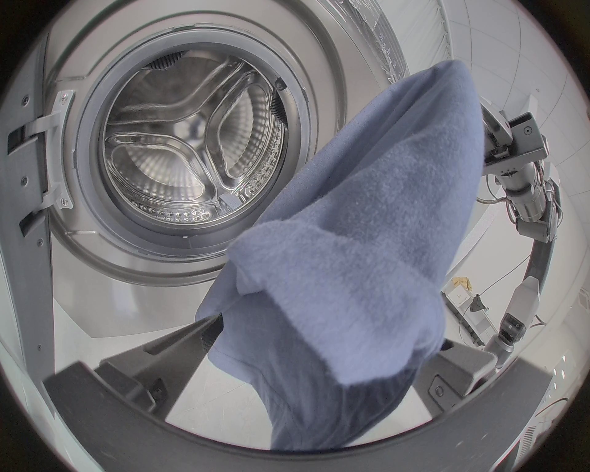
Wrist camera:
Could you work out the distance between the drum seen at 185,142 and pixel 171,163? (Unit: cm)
roughly 7.4 centimeters
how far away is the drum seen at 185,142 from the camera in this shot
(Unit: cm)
roughly 34.4 centimeters
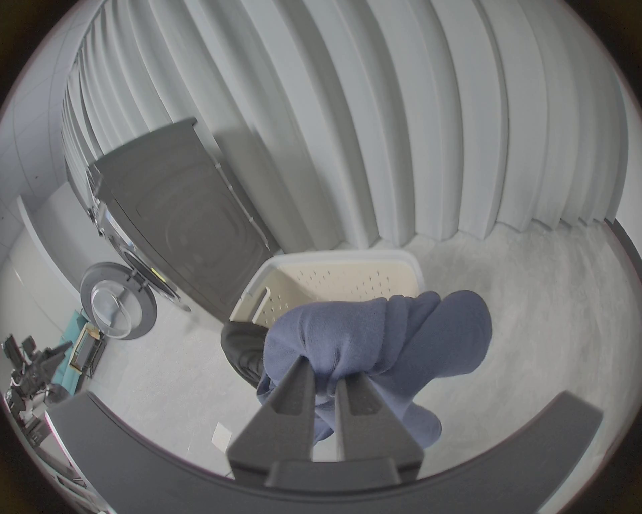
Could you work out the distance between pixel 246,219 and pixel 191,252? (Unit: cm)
roughly 28.1 centimeters
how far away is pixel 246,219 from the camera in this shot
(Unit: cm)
roughly 68.7 centimeters
